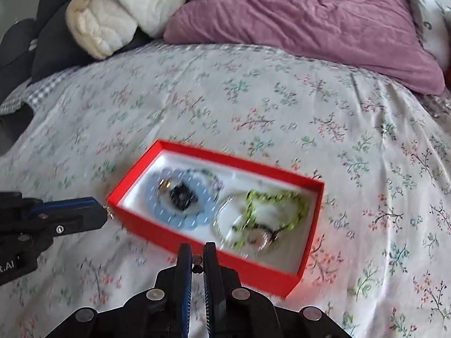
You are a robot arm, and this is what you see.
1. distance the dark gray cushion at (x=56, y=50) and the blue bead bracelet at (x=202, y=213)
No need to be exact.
91 centimetres
